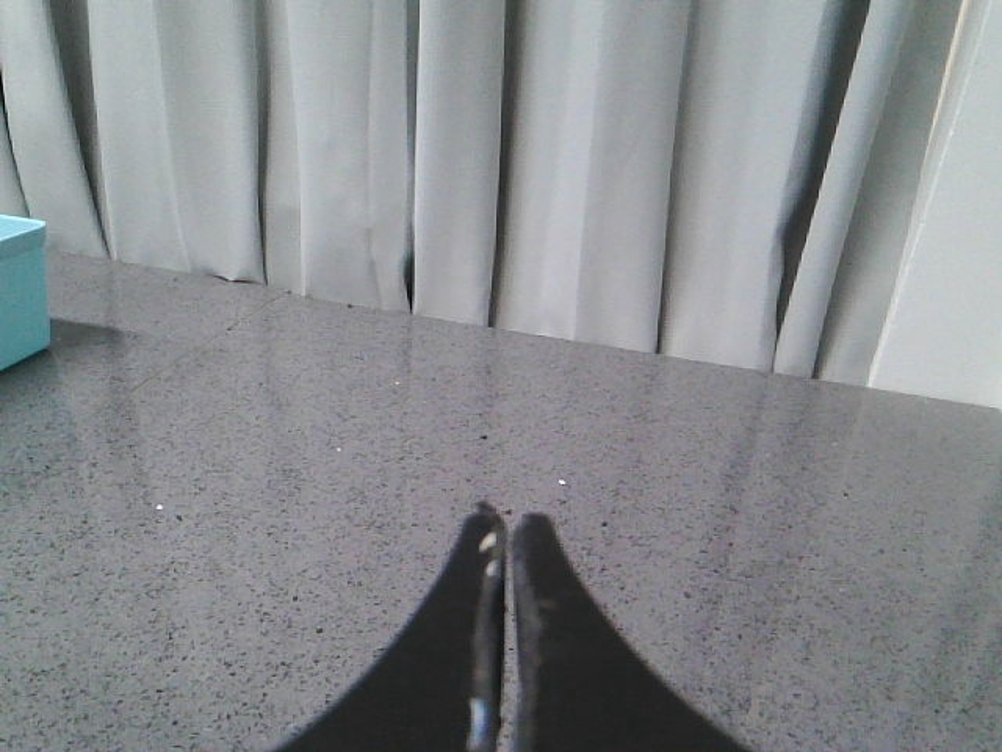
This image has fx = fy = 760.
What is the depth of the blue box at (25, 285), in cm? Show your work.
True size ≈ 10.8 cm
Edge pixels: (25, 218), (25, 357)
Size in pixels = 357 − 218 = 139 px
Depth = focal length × true size ÷ size in pixels = 760 × 10.8 ÷ 139 = 59.1 cm
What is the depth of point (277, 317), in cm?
73.7
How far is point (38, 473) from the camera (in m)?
0.478
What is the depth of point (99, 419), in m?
0.543
